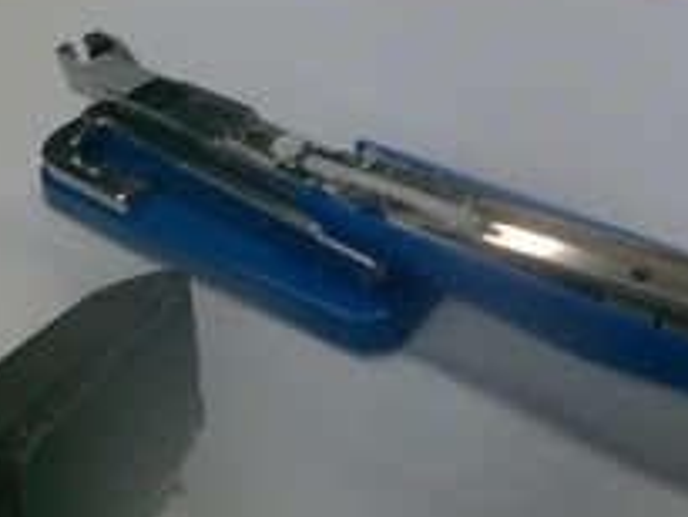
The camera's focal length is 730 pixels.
Which object has the greater depth, the stapler at pixel x=431, y=250 or point x=149, y=428? the stapler at pixel x=431, y=250
Which object, point x=273, y=354 or point x=528, y=323, has more distance to the camera? point x=273, y=354
Camera-to-point x=414, y=340 range in mm? 179 millimeters
Say which is more distant from the camera: point x=223, y=48 or point x=290, y=515. point x=223, y=48
depth from camera for point x=464, y=397
(Unit: mm) 164 millimeters
